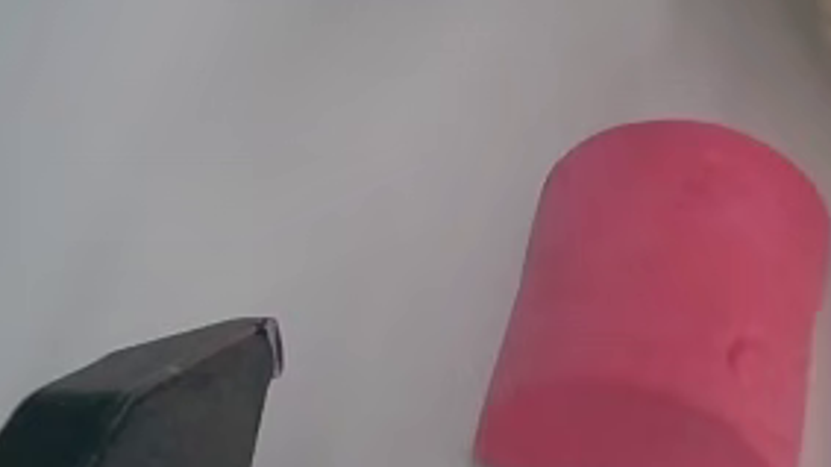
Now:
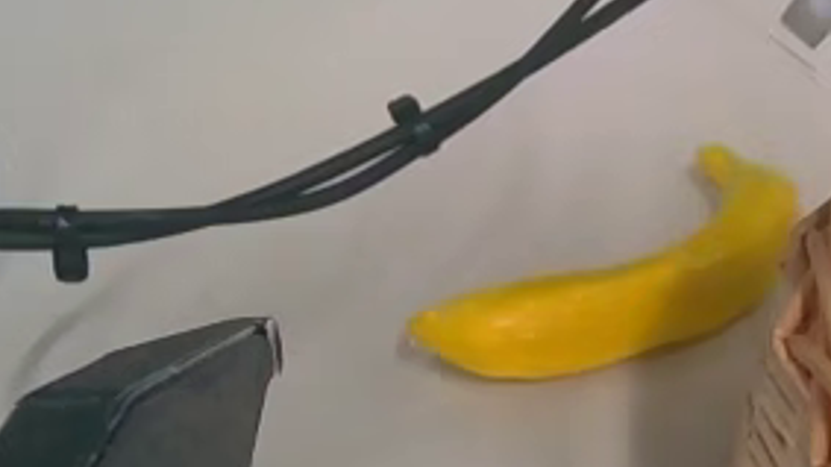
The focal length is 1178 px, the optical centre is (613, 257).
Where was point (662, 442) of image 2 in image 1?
out of view
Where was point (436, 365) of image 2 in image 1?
out of view
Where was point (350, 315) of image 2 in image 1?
out of view
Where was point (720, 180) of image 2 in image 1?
out of view
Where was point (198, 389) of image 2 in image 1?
on the gripper
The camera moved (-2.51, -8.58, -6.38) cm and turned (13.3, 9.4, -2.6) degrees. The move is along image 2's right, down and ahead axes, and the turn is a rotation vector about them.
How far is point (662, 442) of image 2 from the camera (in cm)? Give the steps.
In image 1: out of view, so can't triangulate
Estimated depth ≈ 33.9 cm
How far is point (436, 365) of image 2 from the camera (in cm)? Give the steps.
In image 1: out of view, so can't triangulate
Estimated depth ≈ 35.6 cm
